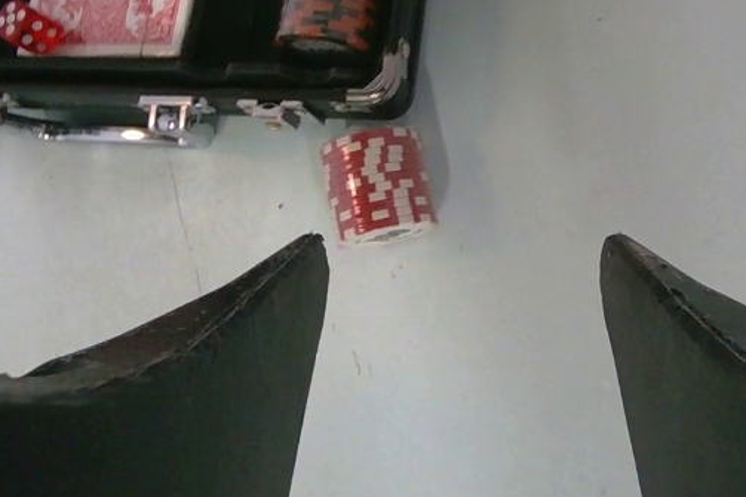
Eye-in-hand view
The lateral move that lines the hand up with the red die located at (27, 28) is 19.1 cm to the left.
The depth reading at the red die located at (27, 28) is 27.8 cm.
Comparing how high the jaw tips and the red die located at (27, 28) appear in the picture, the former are lower.
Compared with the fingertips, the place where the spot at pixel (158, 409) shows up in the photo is lower.
